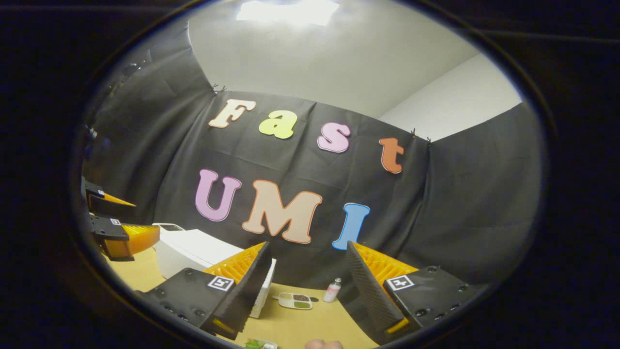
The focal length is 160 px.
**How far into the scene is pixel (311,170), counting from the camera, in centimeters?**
About 86.9 centimeters.

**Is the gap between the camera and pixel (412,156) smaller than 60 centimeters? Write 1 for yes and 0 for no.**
0

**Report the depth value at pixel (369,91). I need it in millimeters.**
Its depth is about 1589 millimeters.

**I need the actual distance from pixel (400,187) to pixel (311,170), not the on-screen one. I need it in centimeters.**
roughly 57.9 centimeters

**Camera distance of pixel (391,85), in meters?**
Depth: 1.369 meters.

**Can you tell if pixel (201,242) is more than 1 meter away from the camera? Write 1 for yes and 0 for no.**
0

